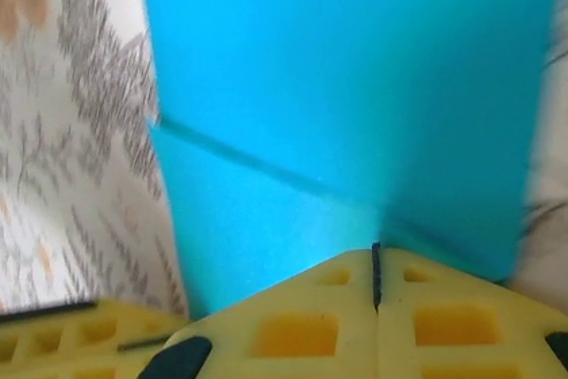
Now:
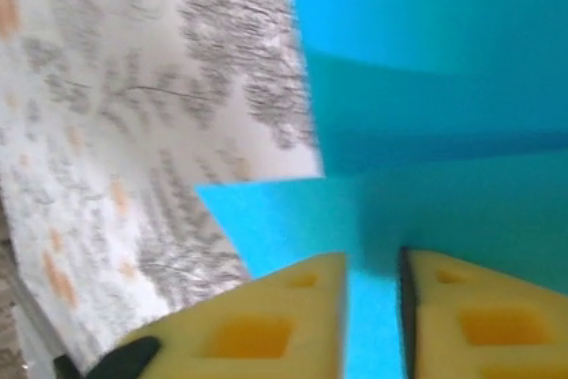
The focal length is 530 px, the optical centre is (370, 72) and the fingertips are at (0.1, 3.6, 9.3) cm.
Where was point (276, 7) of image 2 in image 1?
[134, 66]
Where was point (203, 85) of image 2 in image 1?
[91, 144]
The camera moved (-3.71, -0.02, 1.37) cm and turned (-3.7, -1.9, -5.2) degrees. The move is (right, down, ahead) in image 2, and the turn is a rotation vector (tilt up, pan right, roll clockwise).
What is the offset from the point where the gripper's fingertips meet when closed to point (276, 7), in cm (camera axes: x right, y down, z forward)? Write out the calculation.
Match in image 1: (134, 66)
Lens distortion: small
Without the rotation = (134, 66) rotated by (3.7, 1.9, 5.2) degrees = (157, 12)
Disparity in x = 157 - 276 = -119 px
Pixels from centre = 157 - 370 = -213 px
Depth = (focal length · move right - pixels from centre · move ahead) / disparity = (530 · (-3.71) - (-213) · 1.37) / (-119) = (-1966.3 - (-291.81)) / (-119) = -1674.49 / (-119) = 14.1 cm
Right of the camera = (x - centre x) · depth / focal length = (276 - 370) · 14.1 / 530 = -2.5 cm
Down from the camera = (y - centre y) · depth / focal length = (7 - 72) · 14.1 / 530 = -1.7 cm
From the fingertips = (right, down, depth) - fingertips = (-2.5, -1.7, 14.1) - (0.1, 3.6, 9.3) = (-2.6, -5.3, 4.8) cm
Between the fingers? no
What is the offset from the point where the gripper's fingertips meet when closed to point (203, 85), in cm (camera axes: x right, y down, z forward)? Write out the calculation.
Match in image 1: (91, 144)
Lens distortion: small
Without the rotation = (91, 144) rotated by (3.7, 1.9, 5.2) degrees = (111, 84)
Disparity in x = 111 - 203 = -92 px
Pixels from centre = 111 - 370 = -259 px
Depth = (focal length · move right - pixels from centre · move ahead) / disparity = (530 · (-3.71) - (-259) · 1.37) / (-92) = (-1966.3 - (-354.83)) / (-92) = -1611.47 / (-92) = 17.5 cm
Right of the camera = (x - centre x) · depth / focal length = (203 - 370) · 17.5 / 530 = -5.5 cm
Down from the camera = (y - centre y) · depth / focal length = (85 - 72) · 17.5 / 530 = 0.4 cm
From the fingertips = (right, down, depth) - fingertips = (-5.5, 0.4, 17.5) - (0.1, 3.6, 9.3) = (-5.6, -3.2, 8.2) cm
Between the fingers? no
